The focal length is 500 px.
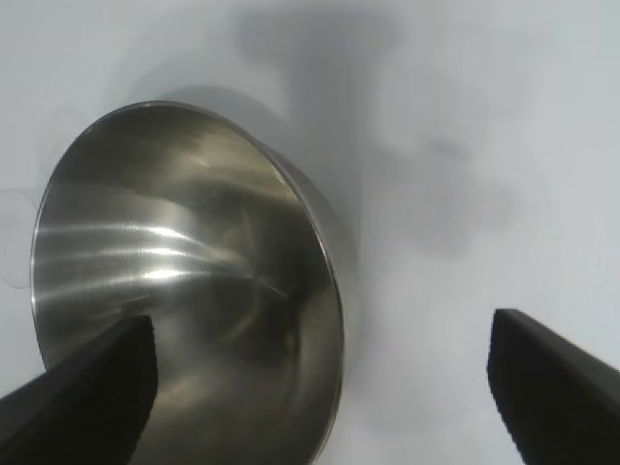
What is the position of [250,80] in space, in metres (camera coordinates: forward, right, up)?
(0.310, -0.039, 0.088)

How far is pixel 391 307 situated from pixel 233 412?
4.26 inches

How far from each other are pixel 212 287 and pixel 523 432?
9.29 inches

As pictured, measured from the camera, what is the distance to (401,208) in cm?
27.0

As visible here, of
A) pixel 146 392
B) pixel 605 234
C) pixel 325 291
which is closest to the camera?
pixel 146 392

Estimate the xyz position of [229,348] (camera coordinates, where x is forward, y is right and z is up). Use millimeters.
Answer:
(308, -52, -78)

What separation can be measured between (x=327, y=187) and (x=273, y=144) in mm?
45

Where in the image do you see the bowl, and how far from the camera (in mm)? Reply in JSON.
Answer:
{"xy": [184, 292], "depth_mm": 321}

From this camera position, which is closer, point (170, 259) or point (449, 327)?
point (449, 327)

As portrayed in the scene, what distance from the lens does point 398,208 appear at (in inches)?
10.65

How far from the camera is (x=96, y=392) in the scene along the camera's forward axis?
0.302ft

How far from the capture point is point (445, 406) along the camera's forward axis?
26.0cm

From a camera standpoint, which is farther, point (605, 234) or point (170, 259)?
point (170, 259)

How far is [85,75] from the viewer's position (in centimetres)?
36.9

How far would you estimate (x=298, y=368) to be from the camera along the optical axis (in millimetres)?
289

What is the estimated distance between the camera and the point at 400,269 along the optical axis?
270mm

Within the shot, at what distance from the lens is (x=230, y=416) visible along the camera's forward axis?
11.14 inches

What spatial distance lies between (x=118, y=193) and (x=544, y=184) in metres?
0.23
